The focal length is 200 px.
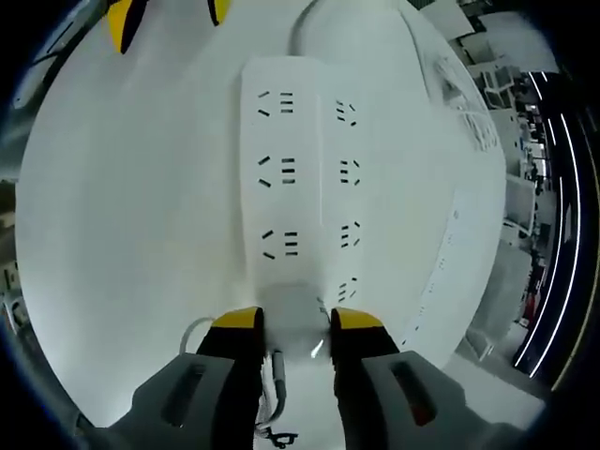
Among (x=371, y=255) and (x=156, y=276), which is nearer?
(x=156, y=276)

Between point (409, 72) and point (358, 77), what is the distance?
10.8 cm

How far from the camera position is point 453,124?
0.225 m

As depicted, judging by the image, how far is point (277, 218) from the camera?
0.402ft

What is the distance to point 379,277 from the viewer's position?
0.636 feet

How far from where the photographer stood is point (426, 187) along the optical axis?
0.205 metres

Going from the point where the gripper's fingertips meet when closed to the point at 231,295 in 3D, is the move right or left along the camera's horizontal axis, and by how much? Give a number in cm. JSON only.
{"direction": "left", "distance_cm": 6.4}

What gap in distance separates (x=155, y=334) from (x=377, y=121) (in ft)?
0.934

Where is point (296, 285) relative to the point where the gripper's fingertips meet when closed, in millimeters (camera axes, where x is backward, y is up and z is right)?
(-1, 14, -13)

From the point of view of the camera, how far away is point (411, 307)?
23.5 cm

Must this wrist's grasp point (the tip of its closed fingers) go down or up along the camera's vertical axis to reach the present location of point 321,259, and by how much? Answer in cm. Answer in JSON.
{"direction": "up", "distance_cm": 3.2}

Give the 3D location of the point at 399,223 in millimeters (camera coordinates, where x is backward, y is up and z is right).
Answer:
(-194, 1, 108)

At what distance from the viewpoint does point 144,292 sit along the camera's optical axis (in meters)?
0.114

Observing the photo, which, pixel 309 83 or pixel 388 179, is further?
pixel 388 179

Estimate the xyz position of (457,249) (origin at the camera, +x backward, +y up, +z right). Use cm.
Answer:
(-27.4, -4.7, 29.0)

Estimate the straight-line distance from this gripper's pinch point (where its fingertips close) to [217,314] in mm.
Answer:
79

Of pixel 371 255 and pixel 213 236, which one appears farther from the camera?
pixel 371 255

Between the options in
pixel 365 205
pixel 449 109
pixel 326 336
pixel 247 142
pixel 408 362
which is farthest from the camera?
pixel 449 109

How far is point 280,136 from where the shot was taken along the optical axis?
11.6 centimetres

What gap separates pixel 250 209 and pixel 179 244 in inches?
2.31

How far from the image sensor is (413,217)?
0.662 feet

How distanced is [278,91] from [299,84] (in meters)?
0.016

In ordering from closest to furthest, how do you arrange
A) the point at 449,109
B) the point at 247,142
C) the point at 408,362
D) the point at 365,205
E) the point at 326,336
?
1. the point at 408,362
2. the point at 326,336
3. the point at 247,142
4. the point at 365,205
5. the point at 449,109

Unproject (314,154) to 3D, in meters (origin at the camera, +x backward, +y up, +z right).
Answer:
(-0.123, 0.045, 0.010)

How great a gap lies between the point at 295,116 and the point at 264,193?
0.055 meters

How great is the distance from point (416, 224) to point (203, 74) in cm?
26.0

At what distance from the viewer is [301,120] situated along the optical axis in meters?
0.117
